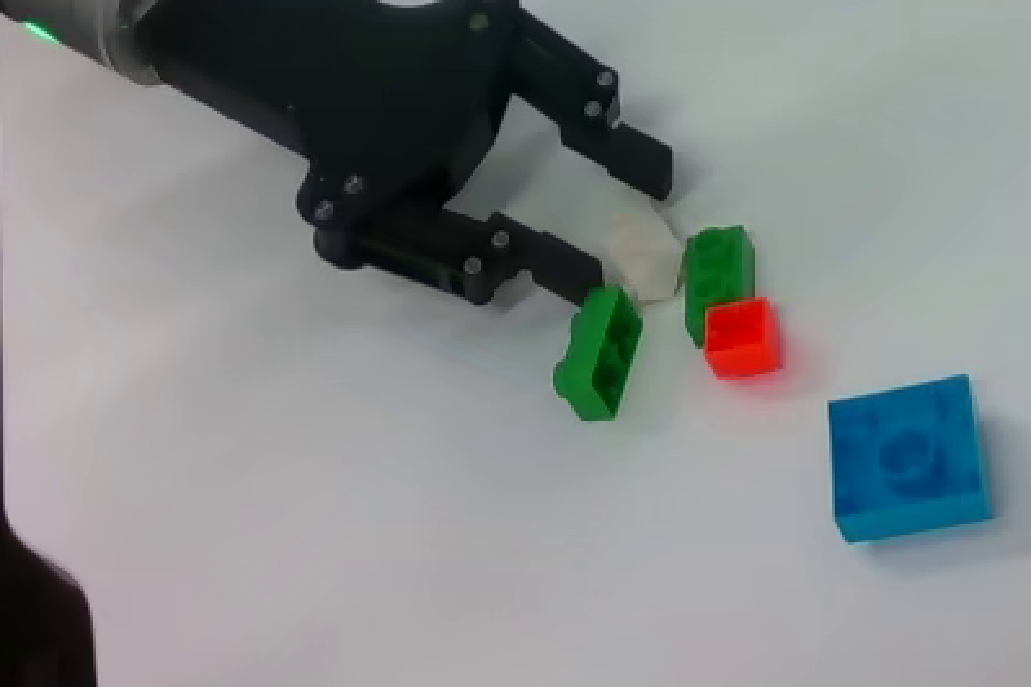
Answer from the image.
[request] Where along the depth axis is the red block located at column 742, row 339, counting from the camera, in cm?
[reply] Roughly 37.8 cm
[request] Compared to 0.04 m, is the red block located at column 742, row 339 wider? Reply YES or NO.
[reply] NO
